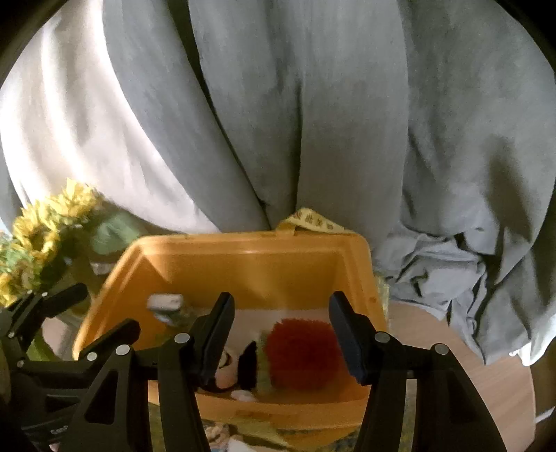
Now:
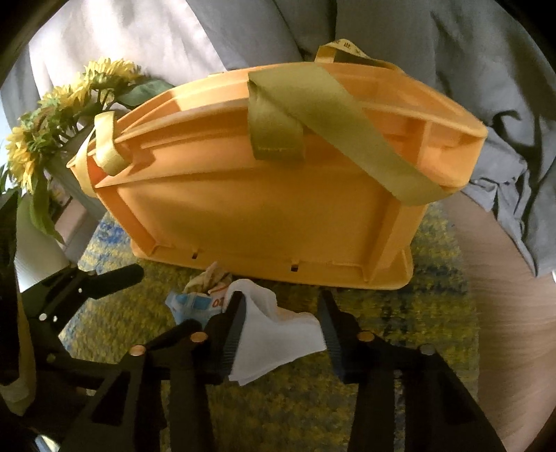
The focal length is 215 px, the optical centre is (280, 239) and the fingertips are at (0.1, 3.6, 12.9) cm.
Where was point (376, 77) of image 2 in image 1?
[336, 247]
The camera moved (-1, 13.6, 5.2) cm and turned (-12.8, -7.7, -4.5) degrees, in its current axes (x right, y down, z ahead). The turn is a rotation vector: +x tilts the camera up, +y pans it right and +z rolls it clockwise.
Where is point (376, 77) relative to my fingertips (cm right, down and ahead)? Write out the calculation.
Match in image 1: (336, 247)
Lens distortion: too large to triangulate
Depth by eye ≈ 16.1 cm
Right of the camera ≈ 10.1 cm
Down from the camera ≈ -17.0 cm
Offset = (right, down, depth) - fingertips = (10.1, -17.0, 16.1) - (0.1, 3.6, 12.9) = (10.0, -20.6, 3.2) cm
Between the fingers? no
